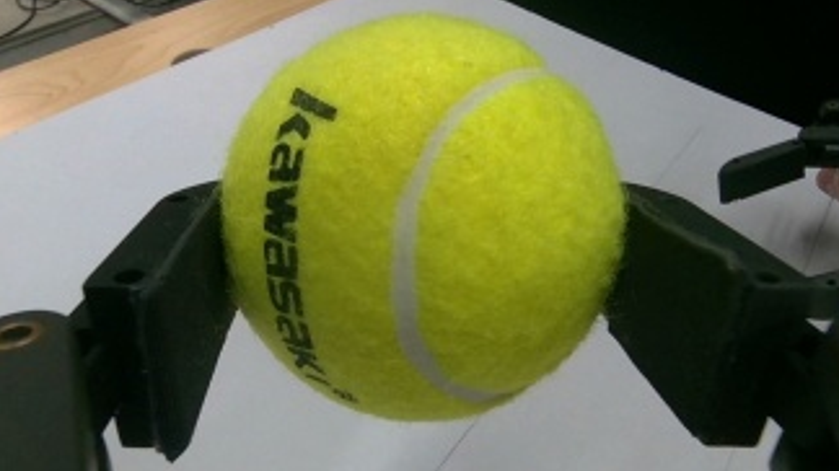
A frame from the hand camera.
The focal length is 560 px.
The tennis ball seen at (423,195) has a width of 5.5 centimetres.
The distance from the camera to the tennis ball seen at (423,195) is 6.4 centimetres.
